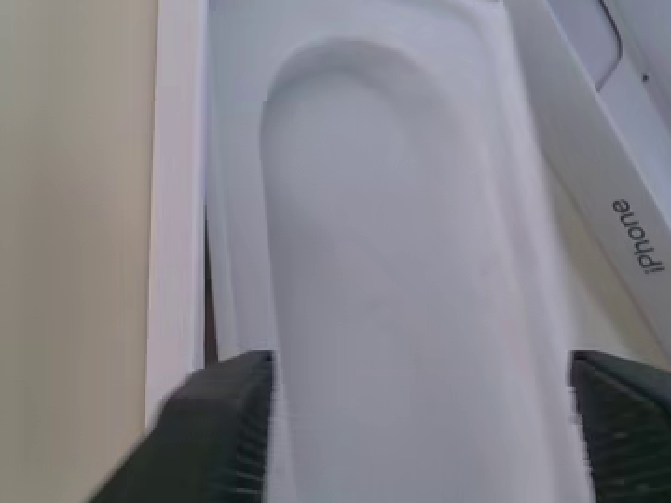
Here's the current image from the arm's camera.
Please tell me the depth of pixel (144,170) as seen from the camera. Give it in metres.
0.156 metres from the camera.
Find the depth of pixel (506,341). Give it in metres.
It's roughly 0.182 metres from the lens.
Could you work out the distance between pixel (599,112) and pixel (144,170) (metres)?
Around 0.147 metres.
the depth at pixel (509,362) (metres)?
About 0.181 metres from the camera.
Please tell me the depth of pixel (54,354) as seen from the camera. Give it in metres.
Depth: 0.134 metres.
Which is the more faraway one, pixel (599,112) or pixel (418,222)?
Pixel (599,112), it's more distant.
Please compute the straight-line distance between pixel (506,341) and pixel (418,222). Give it in metres.
Around 0.037 metres, point to point.
